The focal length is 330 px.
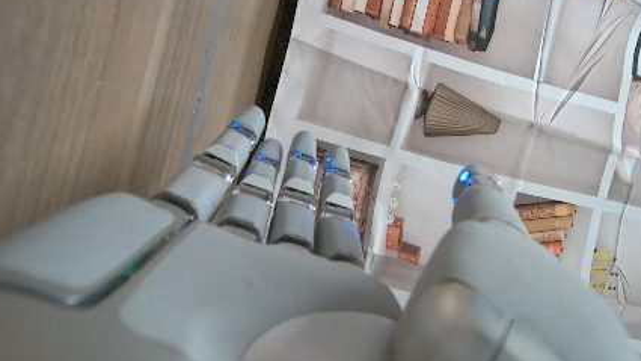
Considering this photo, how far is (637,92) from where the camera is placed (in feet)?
1.624

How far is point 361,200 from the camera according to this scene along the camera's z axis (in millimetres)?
500

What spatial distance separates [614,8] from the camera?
1.588 feet

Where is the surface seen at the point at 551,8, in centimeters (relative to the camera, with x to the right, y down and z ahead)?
(36.7, -25.2, 48.2)

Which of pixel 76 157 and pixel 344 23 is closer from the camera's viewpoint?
pixel 76 157

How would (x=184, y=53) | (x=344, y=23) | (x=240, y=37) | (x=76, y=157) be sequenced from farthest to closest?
(x=344, y=23)
(x=240, y=37)
(x=184, y=53)
(x=76, y=157)

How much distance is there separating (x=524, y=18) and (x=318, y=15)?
322mm

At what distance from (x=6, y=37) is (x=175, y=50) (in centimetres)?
11.2

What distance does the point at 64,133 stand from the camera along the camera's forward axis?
0.143 meters

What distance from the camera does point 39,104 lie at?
0.127 m

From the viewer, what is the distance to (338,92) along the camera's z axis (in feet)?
1.568

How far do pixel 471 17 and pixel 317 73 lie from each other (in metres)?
0.252

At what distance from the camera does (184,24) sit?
0.218 m

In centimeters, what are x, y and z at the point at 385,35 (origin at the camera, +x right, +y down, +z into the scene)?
(9.7, -19.8, 47.6)

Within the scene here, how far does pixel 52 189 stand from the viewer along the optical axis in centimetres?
14.4

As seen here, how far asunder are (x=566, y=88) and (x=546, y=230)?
0.701 feet

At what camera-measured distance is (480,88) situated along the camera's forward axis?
1.588 feet

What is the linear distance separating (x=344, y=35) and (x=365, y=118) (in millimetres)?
114

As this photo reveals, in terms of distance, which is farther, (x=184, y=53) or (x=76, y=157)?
(x=184, y=53)

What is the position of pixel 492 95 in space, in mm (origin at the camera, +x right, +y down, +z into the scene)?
(267, -121, 485)

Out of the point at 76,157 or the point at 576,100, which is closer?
the point at 76,157

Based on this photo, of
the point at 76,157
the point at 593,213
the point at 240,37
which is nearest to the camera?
the point at 76,157

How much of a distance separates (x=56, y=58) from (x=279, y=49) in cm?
38.2
